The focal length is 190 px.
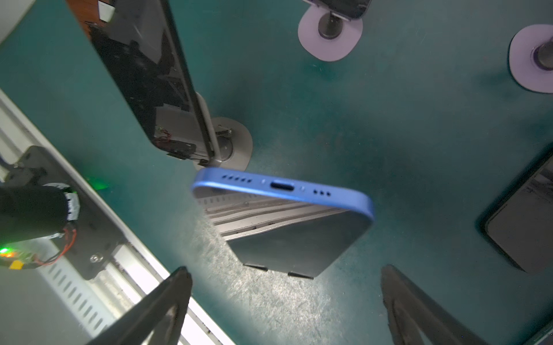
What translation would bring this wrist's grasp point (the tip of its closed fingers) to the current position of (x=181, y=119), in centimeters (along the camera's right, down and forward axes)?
(-7.8, -9.0, 6.2)

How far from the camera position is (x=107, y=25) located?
11.3cm

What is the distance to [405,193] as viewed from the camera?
9.62 inches

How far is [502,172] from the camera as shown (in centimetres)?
23.6

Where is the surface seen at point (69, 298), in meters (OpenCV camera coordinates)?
(-0.281, 0.161, 0.261)

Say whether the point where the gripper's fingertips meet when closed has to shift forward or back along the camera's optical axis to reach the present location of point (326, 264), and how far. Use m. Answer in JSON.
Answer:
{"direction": "forward", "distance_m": 0.033}

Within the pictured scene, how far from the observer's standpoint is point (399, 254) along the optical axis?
0.782ft

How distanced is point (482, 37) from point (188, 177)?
42.9 cm

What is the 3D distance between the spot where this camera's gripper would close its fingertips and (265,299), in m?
0.18

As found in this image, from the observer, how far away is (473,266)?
230 mm

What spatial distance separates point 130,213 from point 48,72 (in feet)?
0.85

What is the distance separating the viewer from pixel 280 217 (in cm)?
7.8

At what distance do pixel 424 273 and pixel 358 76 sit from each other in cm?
24.7

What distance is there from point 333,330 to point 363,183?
17.4 centimetres

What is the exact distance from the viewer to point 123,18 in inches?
4.28

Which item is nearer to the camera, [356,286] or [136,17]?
[136,17]

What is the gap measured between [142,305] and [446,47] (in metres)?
0.39

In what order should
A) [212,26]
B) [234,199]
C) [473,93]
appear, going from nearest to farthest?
1. [234,199]
2. [473,93]
3. [212,26]

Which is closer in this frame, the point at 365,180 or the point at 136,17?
the point at 136,17

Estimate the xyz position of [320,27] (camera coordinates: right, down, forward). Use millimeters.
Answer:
(61, -187, 270)

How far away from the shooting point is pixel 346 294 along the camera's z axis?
239 mm

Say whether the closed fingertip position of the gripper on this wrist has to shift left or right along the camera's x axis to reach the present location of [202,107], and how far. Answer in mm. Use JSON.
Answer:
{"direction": "left", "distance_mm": 60}

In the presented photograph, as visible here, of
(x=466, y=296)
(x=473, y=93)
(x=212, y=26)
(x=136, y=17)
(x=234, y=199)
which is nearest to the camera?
(x=234, y=199)

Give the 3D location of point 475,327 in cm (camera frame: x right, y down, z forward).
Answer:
(23.1, 17.0, 22.4)

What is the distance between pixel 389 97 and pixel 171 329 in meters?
0.30

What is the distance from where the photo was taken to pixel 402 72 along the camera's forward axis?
0.26 metres
